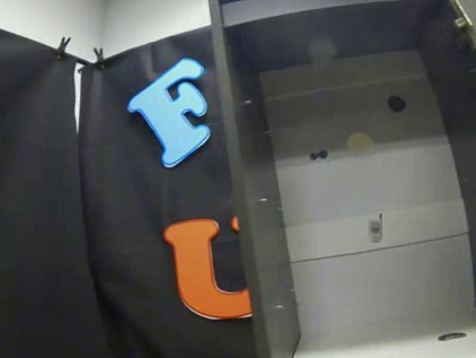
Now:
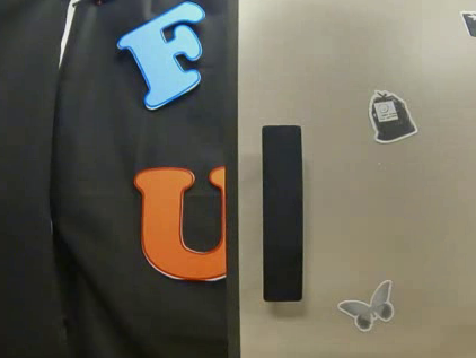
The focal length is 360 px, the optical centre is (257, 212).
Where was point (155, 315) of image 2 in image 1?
[199, 355]
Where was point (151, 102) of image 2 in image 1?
[168, 160]
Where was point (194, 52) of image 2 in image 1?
[200, 108]
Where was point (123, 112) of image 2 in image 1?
[143, 172]
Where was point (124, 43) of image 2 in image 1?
[133, 105]
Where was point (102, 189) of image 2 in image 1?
[135, 245]
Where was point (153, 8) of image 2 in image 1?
[155, 68]
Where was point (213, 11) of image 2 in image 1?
[210, 65]
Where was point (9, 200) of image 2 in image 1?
[50, 262]
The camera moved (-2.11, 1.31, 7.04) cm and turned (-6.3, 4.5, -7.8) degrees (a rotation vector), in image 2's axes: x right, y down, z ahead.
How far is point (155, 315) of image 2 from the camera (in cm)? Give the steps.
Match in image 1: (199, 355)
Lens distortion: too large to triangulate
Depth ≈ 80.0 cm
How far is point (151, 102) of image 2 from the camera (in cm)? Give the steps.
Match in image 1: (168, 160)
Lens distortion: too large to triangulate
Depth ≈ 85.2 cm
